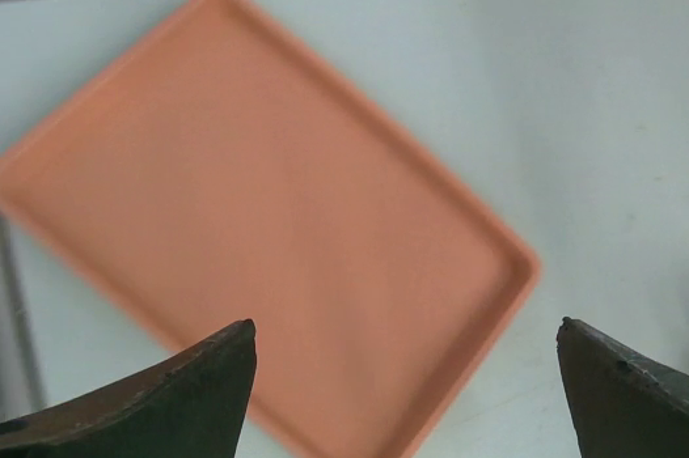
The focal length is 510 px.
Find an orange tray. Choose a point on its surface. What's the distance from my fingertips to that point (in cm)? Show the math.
Where the fingertips would meet: pixel (406, 332), depth ≈ 14.9 cm
Orange tray: pixel (218, 181), depth ≈ 38.0 cm
Forward = object depth - fingertip depth = 38.0 - 14.9 = 23.1 cm
Right of the fingertips ≈ -14.3 cm
Down from the fingertips ≈ -8.5 cm
Distance = sqrt(forward^2 + right^2 + down^2) = sqrt(23.1^2 + (-14.3)^2 + (-8.5)^2) = 28.5 cm
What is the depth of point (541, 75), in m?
0.451
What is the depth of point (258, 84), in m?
0.392
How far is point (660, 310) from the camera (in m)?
0.448
